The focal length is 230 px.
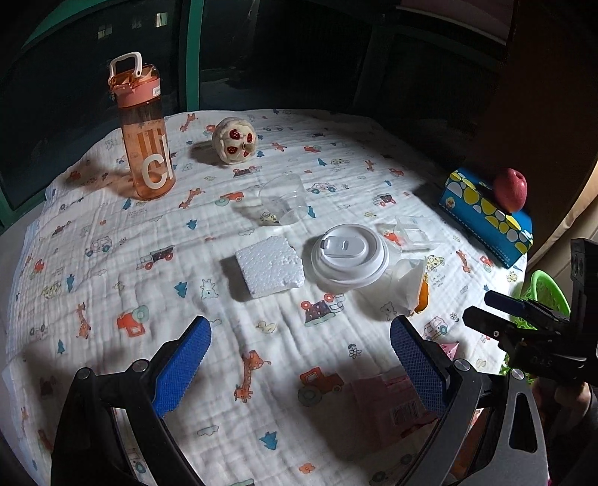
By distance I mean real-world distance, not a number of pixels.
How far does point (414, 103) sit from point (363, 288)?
2.380 feet

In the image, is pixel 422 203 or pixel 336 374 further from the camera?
pixel 422 203

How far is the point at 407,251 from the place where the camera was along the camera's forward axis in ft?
1.053

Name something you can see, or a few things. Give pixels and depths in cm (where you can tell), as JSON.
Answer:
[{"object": "plush toy", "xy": [235, 141], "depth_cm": 35.4}, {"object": "pink Franzzi wrapper", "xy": [392, 403], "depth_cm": 16.8}, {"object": "white cup lid", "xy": [349, 255], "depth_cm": 25.5}, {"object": "orange water bottle", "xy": [146, 135]}, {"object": "clear tray", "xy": [415, 233]}, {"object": "white foam block", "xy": [269, 267], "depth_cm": 23.9}]

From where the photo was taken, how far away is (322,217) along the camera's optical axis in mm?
338

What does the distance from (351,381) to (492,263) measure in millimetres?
368

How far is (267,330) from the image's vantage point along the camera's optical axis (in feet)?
0.721

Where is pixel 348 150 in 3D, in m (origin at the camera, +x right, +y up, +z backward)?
(0.124, 0.255, -0.515)

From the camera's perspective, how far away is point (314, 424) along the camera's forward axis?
6.49 inches

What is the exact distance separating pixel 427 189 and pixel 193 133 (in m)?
0.566

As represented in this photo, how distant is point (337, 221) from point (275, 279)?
0.153 metres

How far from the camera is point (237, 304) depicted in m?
0.233

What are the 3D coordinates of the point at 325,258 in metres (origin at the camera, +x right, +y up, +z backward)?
(0.031, -0.005, -0.258)

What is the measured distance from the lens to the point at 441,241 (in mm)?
347

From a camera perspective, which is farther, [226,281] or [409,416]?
[226,281]

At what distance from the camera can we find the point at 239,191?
0.350 meters

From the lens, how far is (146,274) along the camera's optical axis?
23.3 centimetres

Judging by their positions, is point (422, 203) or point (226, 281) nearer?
point (226, 281)
